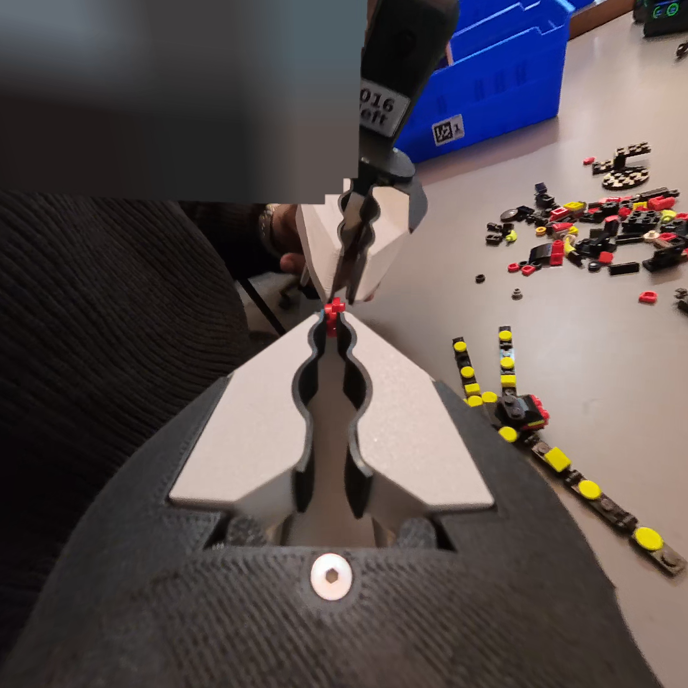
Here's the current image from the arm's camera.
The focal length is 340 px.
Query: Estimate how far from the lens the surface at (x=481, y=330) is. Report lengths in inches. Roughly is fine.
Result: Approximately 10 in
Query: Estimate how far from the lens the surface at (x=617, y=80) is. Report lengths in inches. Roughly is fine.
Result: Approximately 18 in
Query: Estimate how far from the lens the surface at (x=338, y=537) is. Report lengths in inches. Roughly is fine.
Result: Approximately 8 in
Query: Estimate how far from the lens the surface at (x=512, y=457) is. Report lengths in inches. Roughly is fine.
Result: Approximately 3 in
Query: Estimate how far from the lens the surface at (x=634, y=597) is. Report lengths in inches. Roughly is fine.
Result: Approximately 5 in
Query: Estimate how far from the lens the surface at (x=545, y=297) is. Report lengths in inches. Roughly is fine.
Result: Approximately 10 in
